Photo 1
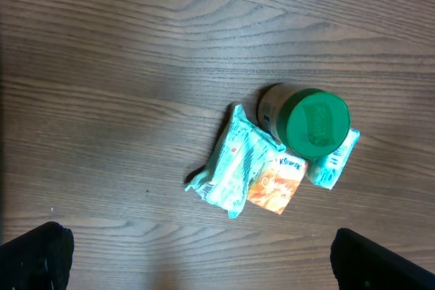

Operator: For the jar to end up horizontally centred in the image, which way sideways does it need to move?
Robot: left
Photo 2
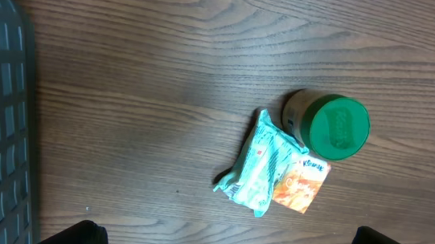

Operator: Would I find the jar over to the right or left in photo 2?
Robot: right
